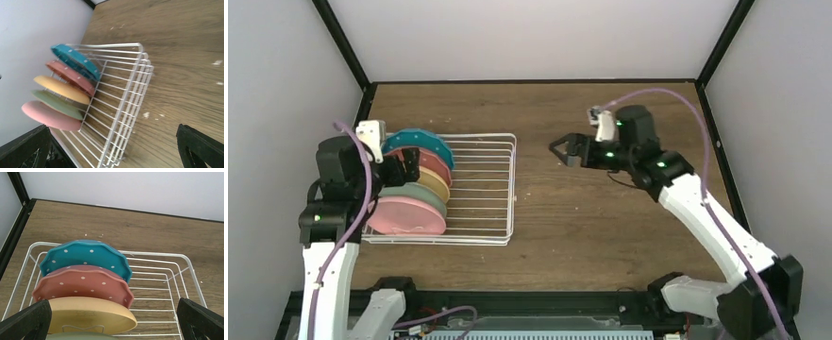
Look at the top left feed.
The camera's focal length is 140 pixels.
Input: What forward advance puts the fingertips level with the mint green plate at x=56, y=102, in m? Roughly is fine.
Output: about 0.26m
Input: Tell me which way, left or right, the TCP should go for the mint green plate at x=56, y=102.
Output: left
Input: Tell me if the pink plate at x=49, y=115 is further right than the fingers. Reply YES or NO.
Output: NO
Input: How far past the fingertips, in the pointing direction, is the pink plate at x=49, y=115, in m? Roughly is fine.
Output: about 0.24m
